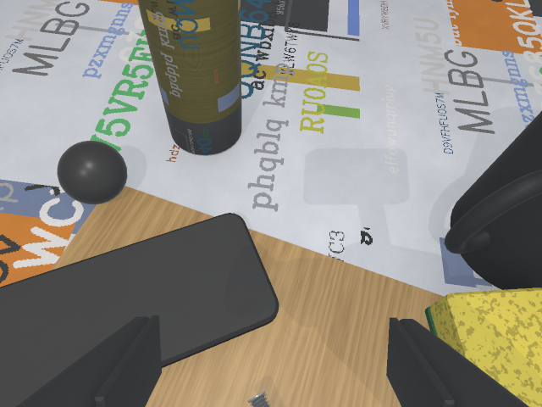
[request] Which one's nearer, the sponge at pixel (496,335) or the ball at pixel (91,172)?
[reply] The sponge is nearer the lens.
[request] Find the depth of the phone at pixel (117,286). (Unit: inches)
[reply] That's 8.3 in.
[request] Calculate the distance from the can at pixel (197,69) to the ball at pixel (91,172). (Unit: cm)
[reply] Just about 8.5 cm.
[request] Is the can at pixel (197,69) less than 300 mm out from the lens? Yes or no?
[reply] Yes.
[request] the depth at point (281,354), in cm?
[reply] Its depth is about 20.6 cm.
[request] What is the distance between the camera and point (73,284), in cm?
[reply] Depth: 21.1 cm.
